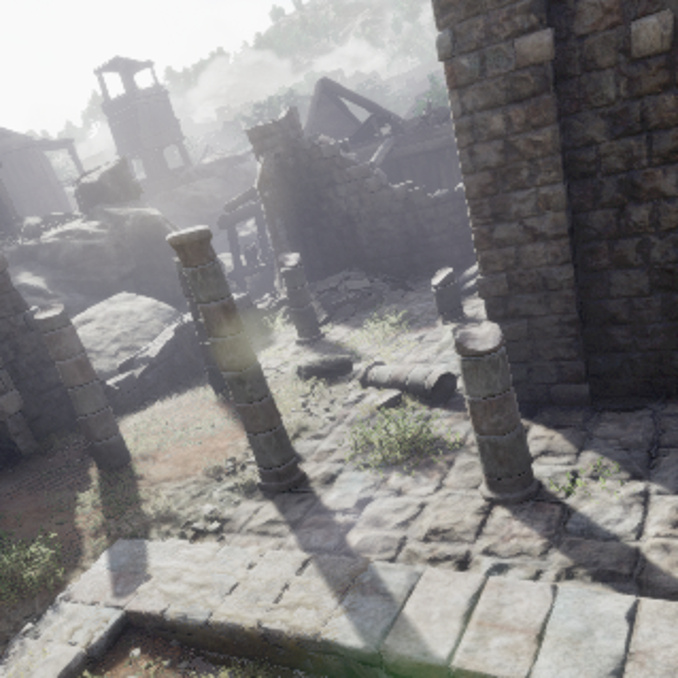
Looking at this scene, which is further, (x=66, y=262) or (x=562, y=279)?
(x=66, y=262)

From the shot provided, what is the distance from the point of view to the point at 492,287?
10.2 metres

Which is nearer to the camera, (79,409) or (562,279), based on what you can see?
(562,279)

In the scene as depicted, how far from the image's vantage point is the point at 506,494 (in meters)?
8.26

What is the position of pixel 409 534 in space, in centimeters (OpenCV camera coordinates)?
(84, 241, 811)

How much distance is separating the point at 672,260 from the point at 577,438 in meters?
2.61

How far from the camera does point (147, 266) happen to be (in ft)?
83.1

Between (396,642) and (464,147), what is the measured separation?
21.5ft

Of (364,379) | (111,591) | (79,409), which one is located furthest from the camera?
(364,379)

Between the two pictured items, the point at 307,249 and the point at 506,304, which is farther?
the point at 307,249

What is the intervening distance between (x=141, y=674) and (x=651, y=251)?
821cm

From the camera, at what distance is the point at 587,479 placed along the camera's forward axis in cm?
839

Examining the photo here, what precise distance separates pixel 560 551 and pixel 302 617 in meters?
2.83

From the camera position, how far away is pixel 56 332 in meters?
10.9

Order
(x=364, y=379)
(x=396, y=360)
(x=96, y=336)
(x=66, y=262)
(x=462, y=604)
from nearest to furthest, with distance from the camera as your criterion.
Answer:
1. (x=462, y=604)
2. (x=364, y=379)
3. (x=396, y=360)
4. (x=96, y=336)
5. (x=66, y=262)

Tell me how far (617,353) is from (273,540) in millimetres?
5632

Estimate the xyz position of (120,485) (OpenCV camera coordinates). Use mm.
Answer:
(-3579, 2420, 10676)

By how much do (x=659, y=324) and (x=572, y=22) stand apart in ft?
13.2

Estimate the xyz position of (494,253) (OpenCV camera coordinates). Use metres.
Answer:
(2.17, -1.14, 10.02)

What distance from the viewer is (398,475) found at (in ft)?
31.3

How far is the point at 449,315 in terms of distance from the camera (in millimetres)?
15825

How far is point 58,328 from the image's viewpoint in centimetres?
1093

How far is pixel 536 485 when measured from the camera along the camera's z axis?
832 centimetres
